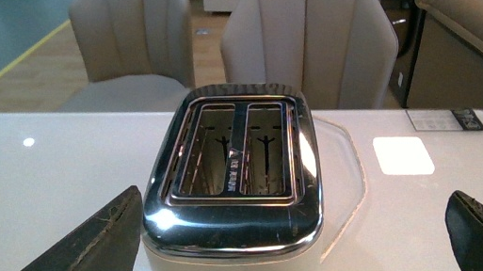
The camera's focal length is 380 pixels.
How far to the left or right of where the gripper is pointing is the toaster seen at (234, 203)?
[a] left: 3 cm
[b] right: 3 cm
Answer: a
Please estimate how far the toaster seen at (234, 203) lies ahead of the gripper tips along its pointing axis.
[a] 33 cm
[b] 15 cm
Answer: b
